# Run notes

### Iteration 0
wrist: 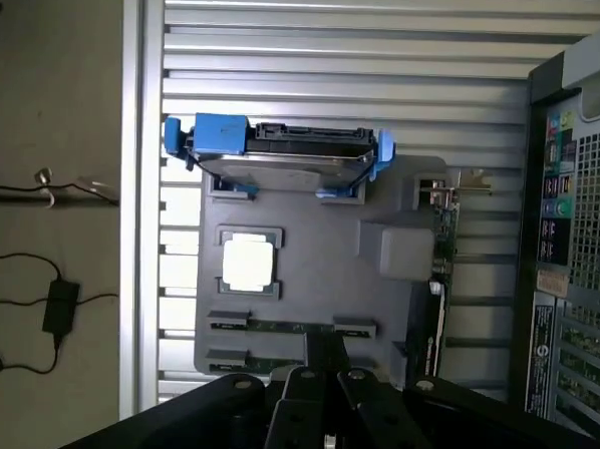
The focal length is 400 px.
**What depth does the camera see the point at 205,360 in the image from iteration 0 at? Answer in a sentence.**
The range from the camera to the point at 205,360 in the image from iteration 0 is 35.4 centimetres.

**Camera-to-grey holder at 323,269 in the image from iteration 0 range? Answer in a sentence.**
The grey holder at 323,269 in the image from iteration 0 is at a depth of 35.4 centimetres.


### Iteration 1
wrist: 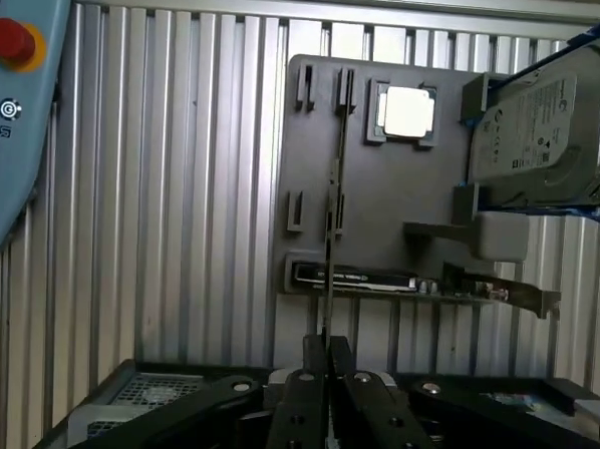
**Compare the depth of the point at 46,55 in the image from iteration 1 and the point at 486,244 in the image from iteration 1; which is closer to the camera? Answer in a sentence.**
In the depth comparison of the point at 46,55 in the image from iteration 1 and the point at 486,244 in the image from iteration 1, the closer one is the point at 486,244 in the image from iteration 1.

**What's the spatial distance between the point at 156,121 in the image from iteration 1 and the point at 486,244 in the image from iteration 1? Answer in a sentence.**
The Euclidean distance from the point at 156,121 in the image from iteration 1 to the point at 486,244 in the image from iteration 1 measures 28.9 centimetres.

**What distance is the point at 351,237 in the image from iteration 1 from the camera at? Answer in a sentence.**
The point at 351,237 in the image from iteration 1 sits 36.2 centimetres from the camera.

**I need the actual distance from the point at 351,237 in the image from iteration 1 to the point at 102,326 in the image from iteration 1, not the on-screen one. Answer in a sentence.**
The point at 351,237 in the image from iteration 1 and the point at 102,326 in the image from iteration 1 are 24.0 centimetres apart.

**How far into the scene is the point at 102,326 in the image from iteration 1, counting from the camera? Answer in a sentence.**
The z-distance from the camera to the point at 102,326 in the image from iteration 1 is 35.1 centimetres.

